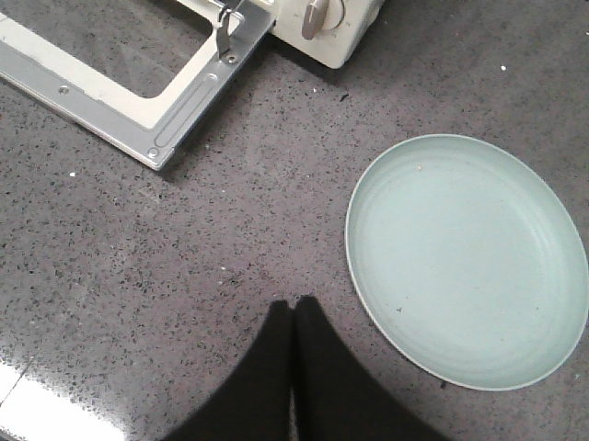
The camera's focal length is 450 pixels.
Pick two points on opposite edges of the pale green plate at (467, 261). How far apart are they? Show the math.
Physical span ≈ 19.9 cm
Edge pixels: (370, 165), (565, 359)
Apparent span = √((565 - 370)² + (359 - 165)²) = 275 px
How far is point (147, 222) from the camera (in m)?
0.325
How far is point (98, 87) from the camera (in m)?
0.320
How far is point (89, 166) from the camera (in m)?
0.332
